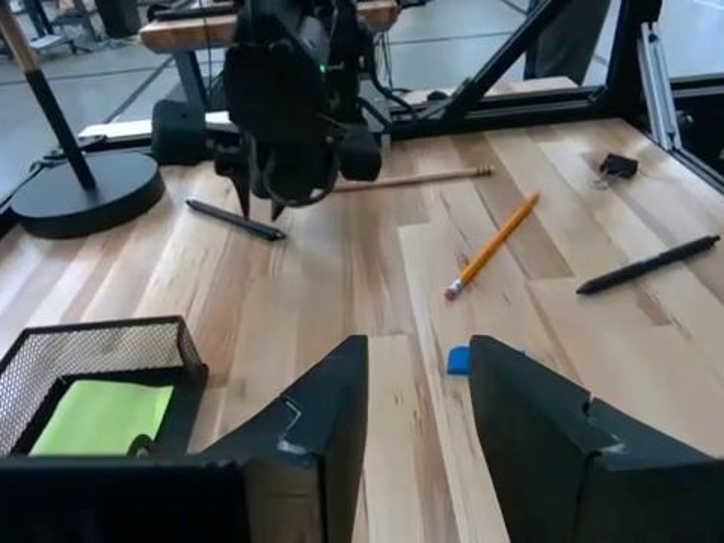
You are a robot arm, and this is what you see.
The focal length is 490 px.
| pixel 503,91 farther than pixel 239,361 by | 32.7cm |
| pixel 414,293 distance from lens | 38.8cm |
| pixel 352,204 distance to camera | 51.2cm |
